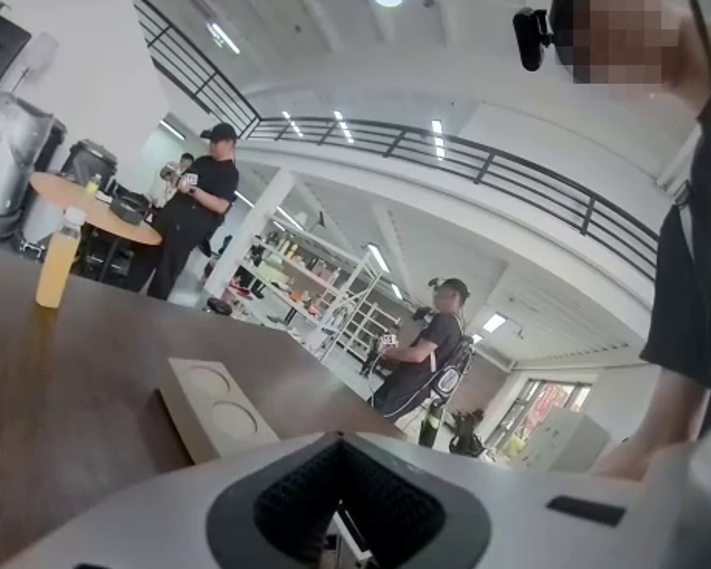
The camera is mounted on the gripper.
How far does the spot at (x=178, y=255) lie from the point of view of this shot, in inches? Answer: 63.1 in
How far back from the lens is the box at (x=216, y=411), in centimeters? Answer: 28.6 cm
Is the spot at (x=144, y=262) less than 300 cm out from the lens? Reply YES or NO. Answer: YES
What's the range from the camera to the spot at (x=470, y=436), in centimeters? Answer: 318.2 cm
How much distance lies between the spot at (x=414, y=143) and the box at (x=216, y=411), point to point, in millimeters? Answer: 3574 mm
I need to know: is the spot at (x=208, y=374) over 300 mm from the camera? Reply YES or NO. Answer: YES
